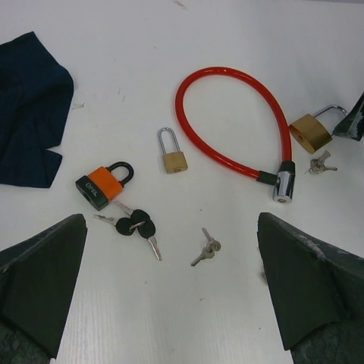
Q: In which direction and by how much should the end effector translate sideways to align with the orange padlock near x=104, y=184? Answer in cm.
A: left by 8.5 cm
Q: If the gripper moves 20 cm in the direction it points, is it still short of the orange padlock near x=104, y=184, or not? Yes or no?
A: no
